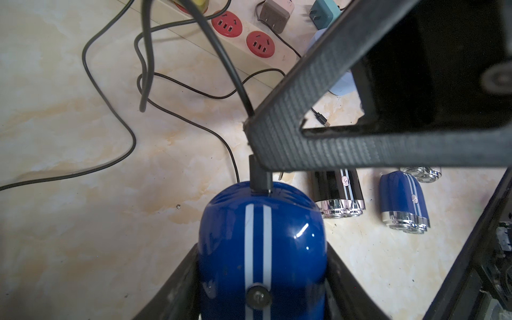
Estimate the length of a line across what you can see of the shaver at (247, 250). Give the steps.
Physical span: about 5.2 cm
Opposite edges: (197, 250), (326, 250)
Span in pixels = 326 - 197 = 129 px
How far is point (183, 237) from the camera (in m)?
0.15
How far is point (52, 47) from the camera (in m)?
0.17
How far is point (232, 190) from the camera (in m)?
0.08
